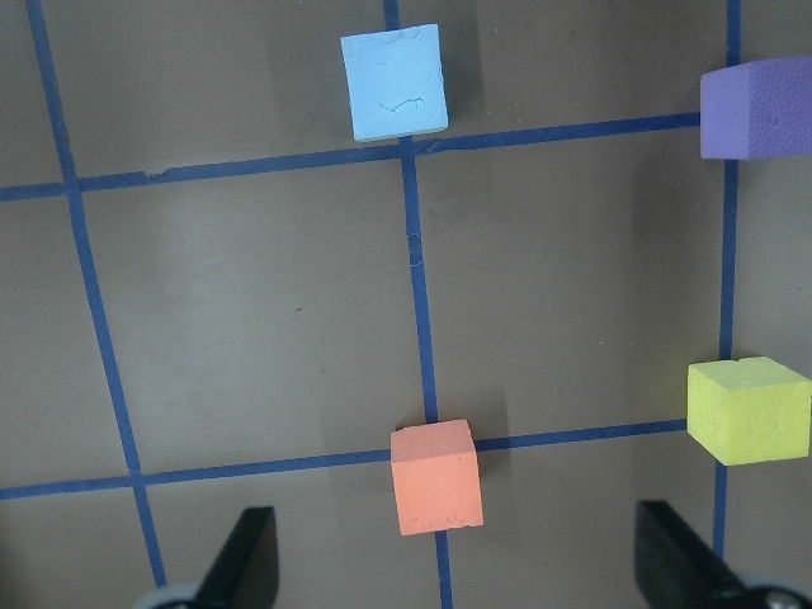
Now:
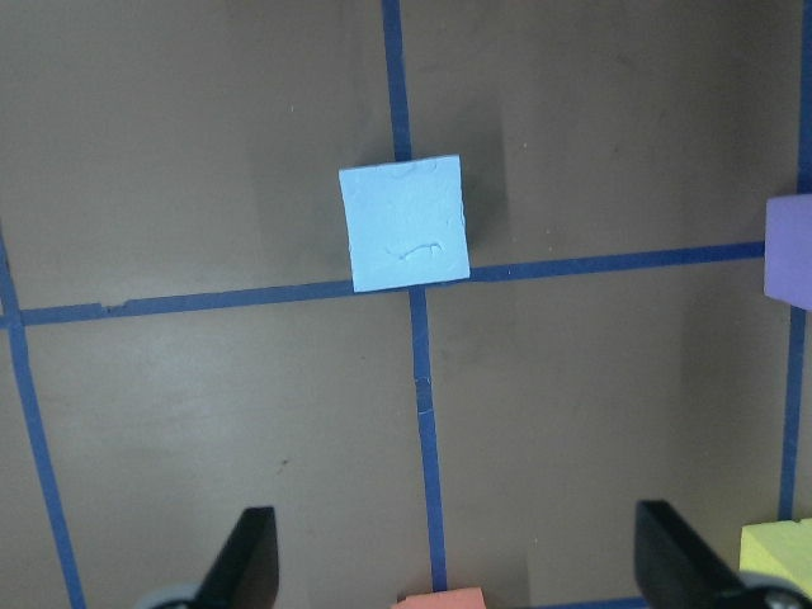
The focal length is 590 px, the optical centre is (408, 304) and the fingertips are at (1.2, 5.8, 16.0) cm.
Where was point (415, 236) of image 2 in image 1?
[403, 92]
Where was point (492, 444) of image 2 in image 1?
[474, 292]
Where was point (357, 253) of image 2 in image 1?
[356, 107]
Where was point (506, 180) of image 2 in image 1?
[481, 60]
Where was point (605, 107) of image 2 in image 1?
out of view
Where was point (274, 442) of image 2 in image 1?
[290, 291]
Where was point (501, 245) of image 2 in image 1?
[477, 117]
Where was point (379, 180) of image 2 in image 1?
[373, 45]
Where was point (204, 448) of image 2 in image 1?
[231, 297]
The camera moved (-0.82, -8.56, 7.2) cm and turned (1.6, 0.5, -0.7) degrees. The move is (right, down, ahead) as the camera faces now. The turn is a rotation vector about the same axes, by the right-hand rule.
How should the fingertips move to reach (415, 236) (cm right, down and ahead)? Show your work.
Match in image 1: (403, 92)
Lens distortion: small
With the camera's turn undone = (403, 92) rotated by (-1.6, -0.5, 0.7) degrees = (400, 110)
Shift in y = 110 - 236 = -126 px
Pixels from centre = 110 - 304 = -194 px
Depth = (focal length × move down - pixels from centre × move ahead) / shift = (590 × (-8.56) - (-194) × 7.2) / (-126) = (-5050.4 - (-1396.8)) / (-126) = -3653.6 / (-126) = 29.0 cm
Right of the camera = (x - centre x) × depth / focal length = (415 - 408) × 29.0 / 590 = 0.3 cm
Down from the camera = (y - centre y) × depth / focal length = (236 - 304) × 29.0 / 590 = -3.3 cm
From the fingertips = (right, down, depth) - fingertips = (0.3, -3.3, 29.0) - (1.2, 5.8, 16.0) = (-0.9, -9.1, 13.0) cm
Is that point where the fingertips would close? no
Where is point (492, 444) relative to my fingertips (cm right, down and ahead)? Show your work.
Match in image 1: (474, 292)
Lens distortion: small
With the camera's turn undone = (474, 292) rotated by (-1.6, -0.5, 0.7) degrees = (469, 309)
Shift in y = 309 - 444 = -135 px
Pixels from centre = 309 - 304 = 5 px
Depth = (focal length × move down - pixels from centre × move ahead) / shift = (590 × (-8.56) - 5 × 7.2) / (-135) = (-5050.4 - 36) / (-135) = -5086.4 / (-135) = 37.7 cm
Right of the camera = (x - centre x) × depth / focal length = (492 - 408) × 37.7 / 590 = 5.4 cm
Down from the camera = (y - centre y) × depth / focal length = (444 - 304) × 37.7 / 590 = 8.9 cm
From the fingertips = (right, down, depth) - fingertips = (5.4, 8.9, 37.7) - (1.2, 5.8, 16.0) = (4.2, 3.1, 21.7) cm
Is that point where the fingertips would close? no
